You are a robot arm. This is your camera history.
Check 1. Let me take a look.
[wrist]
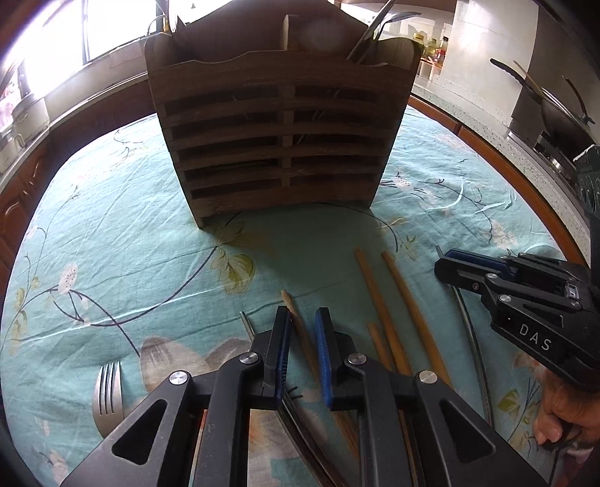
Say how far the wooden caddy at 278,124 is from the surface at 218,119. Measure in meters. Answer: The distance is about 0.034m.
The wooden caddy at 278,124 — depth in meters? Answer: Maybe 0.117m.
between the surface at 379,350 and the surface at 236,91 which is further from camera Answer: Farther: the surface at 379,350
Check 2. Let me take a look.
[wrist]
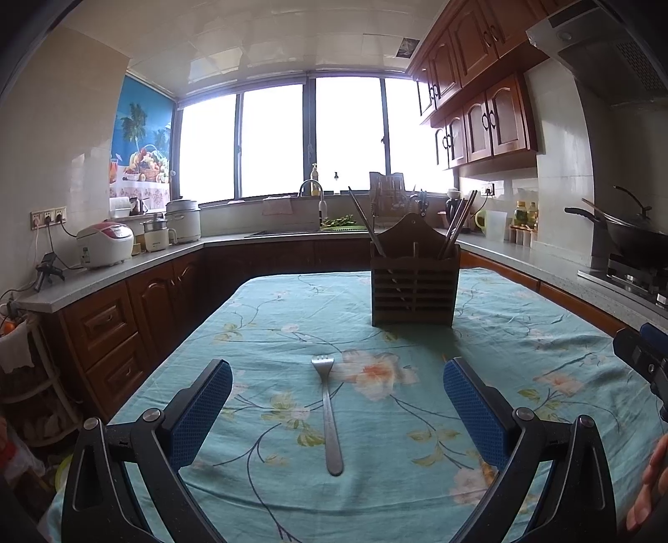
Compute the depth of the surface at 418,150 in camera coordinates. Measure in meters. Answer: It's 2.293m away.
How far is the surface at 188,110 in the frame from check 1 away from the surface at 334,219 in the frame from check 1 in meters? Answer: About 0.131m, straight-line.
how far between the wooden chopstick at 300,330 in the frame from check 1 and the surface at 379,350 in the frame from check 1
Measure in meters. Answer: Straight line: 0.048m.
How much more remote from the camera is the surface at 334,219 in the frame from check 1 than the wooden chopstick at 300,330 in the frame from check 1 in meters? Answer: 0.051m, approximately.
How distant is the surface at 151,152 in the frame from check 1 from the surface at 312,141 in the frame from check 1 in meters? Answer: I'd say 0.236m.
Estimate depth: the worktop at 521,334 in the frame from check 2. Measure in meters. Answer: Roughly 0.366m from the viewpoint.
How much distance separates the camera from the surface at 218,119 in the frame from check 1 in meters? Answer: About 0.106m from the camera.
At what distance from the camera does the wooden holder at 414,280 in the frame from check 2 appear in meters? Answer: 0.415m or so.
